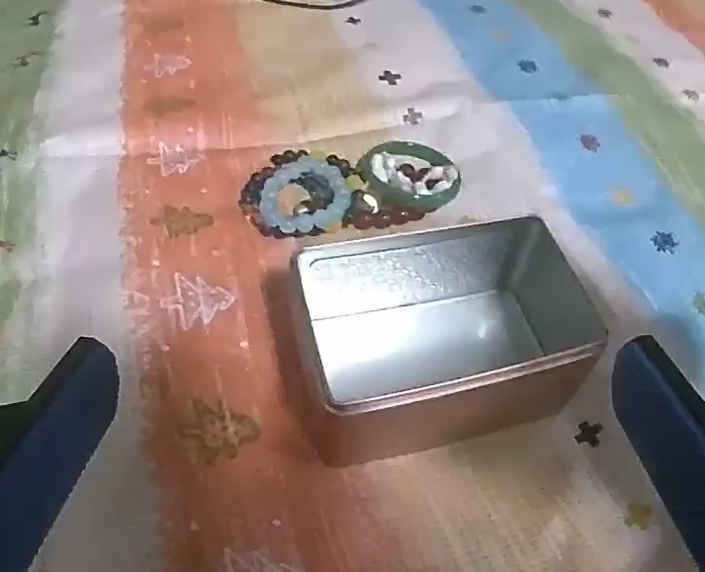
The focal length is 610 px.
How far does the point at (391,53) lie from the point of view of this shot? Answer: 530 mm
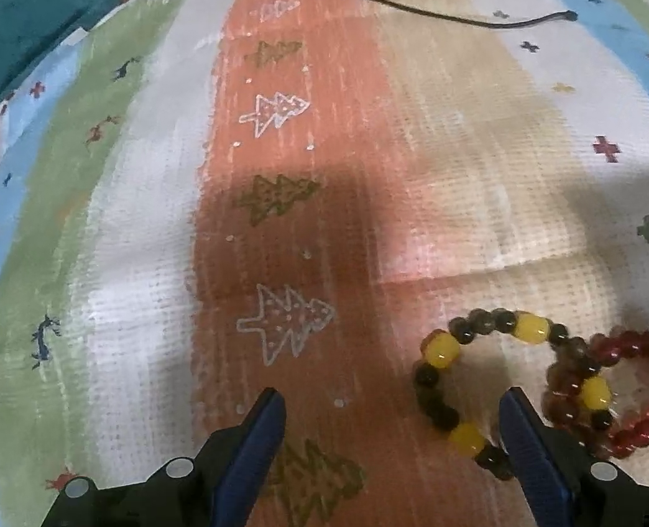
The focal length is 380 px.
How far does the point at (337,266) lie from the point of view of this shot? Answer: 166 mm
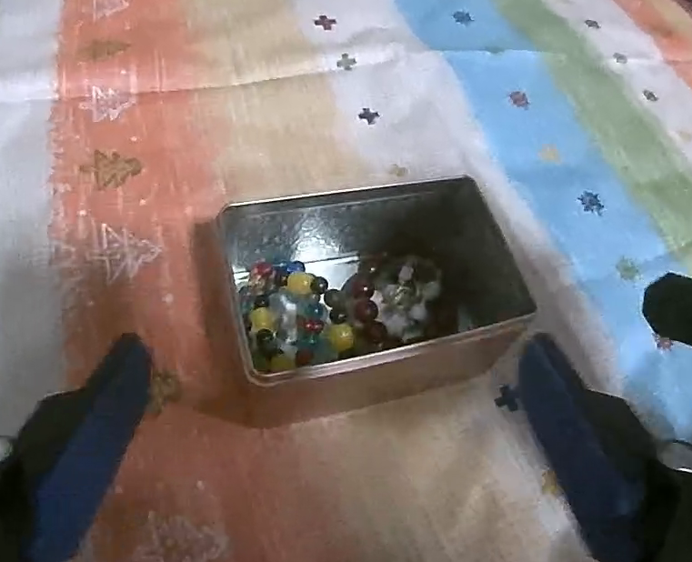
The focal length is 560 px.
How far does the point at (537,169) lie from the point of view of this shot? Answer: 403 mm
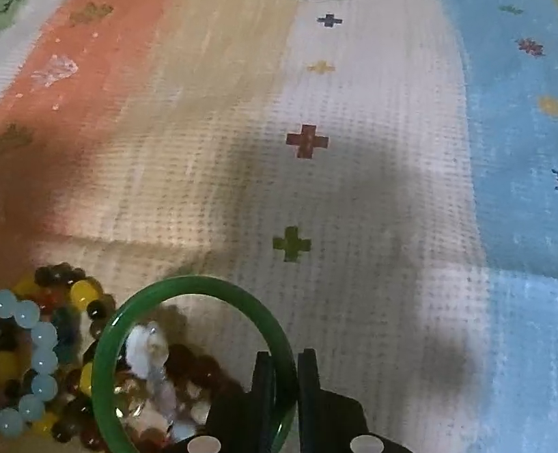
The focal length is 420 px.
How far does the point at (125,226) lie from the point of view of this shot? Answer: 192 mm
